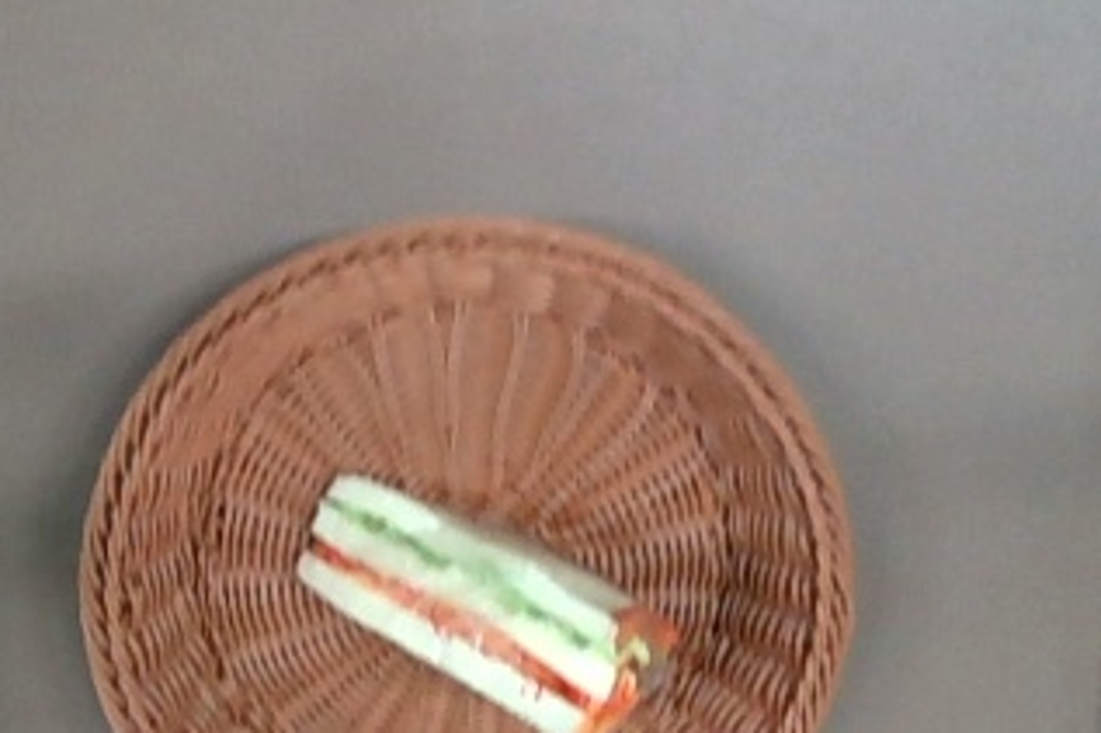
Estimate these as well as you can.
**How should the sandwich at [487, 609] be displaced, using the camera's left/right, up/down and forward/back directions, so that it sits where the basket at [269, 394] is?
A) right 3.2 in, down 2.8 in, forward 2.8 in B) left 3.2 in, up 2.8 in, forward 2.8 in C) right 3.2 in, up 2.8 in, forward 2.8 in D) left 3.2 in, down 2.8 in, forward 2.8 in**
B) left 3.2 in, up 2.8 in, forward 2.8 in

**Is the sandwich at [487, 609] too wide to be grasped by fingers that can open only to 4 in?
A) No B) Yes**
A) No

